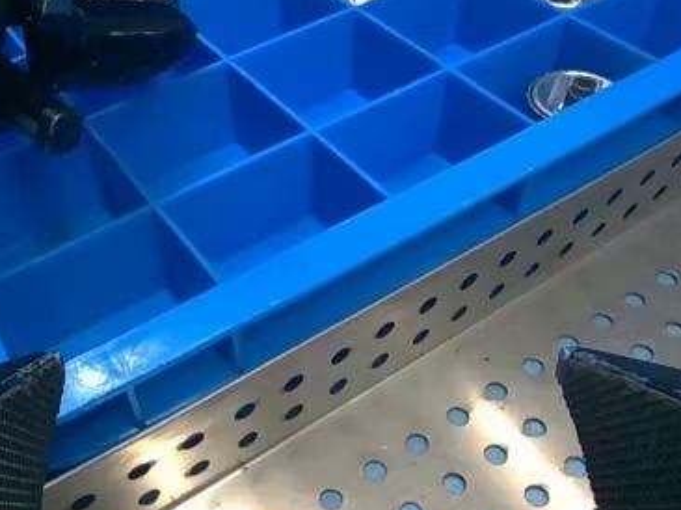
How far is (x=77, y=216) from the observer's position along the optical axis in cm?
25.7

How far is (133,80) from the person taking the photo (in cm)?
23.5

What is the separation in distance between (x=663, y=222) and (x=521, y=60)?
3.10 inches

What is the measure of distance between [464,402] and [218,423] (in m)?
0.080

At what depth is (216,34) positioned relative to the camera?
0.322 meters

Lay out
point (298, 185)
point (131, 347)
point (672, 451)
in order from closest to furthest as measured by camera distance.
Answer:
point (672, 451) → point (131, 347) → point (298, 185)

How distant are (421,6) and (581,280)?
0.134 metres

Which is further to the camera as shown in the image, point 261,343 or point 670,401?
point 261,343

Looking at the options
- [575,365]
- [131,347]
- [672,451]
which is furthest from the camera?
[131,347]

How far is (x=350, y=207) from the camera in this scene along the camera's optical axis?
0.243m

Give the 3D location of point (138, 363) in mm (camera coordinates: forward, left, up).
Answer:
(160, 45, -24)

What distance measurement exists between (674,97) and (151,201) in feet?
0.532

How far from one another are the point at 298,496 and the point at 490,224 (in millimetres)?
94

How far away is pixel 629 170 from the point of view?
0.814 feet

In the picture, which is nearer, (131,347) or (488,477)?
(131,347)

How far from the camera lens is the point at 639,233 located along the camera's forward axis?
0.279 m

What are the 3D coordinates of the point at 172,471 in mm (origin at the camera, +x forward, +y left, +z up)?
(186, 44, -57)

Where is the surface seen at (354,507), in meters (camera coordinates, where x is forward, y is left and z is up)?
(0.204, -0.004, -0.070)

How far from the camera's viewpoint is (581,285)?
10.29 inches

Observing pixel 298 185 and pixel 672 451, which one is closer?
pixel 672 451

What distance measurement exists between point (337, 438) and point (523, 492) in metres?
0.053

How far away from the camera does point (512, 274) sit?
24.3 cm

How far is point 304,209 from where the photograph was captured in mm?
261
